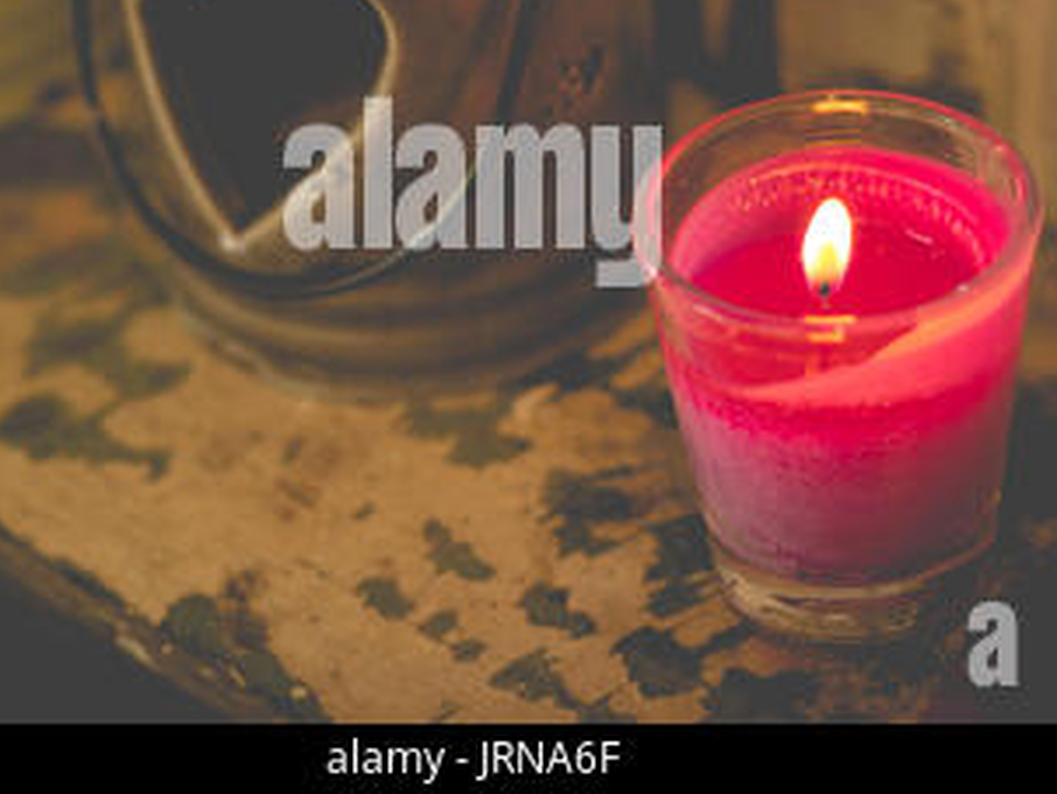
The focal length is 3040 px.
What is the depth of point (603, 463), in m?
0.469
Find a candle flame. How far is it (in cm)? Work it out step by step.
Pixel: (827, 246)
Endpoints: (820, 295), (834, 201)
Size in the image = √((834 − 820)² + (295 − 201)²) = 95 px
Actual size ≈ 1.3 cm
Depth = focal length × actual size / size in the image = 3040 × 1.3 / 95 = 41.6 cm
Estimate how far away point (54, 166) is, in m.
0.544
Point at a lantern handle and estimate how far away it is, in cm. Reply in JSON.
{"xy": [502, 110], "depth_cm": 44.3}
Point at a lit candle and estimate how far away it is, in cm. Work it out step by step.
Pixel: (841, 348)
Endpoints: (841, 96), (841, 634)
Size in the image = 634 − 96 = 538 px
Actual size ≈ 7.4 cm
Depth = focal length × actual size / size in the image = 3040 × 7.4 / 538 = 41.8 cm
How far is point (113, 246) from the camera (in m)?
0.524
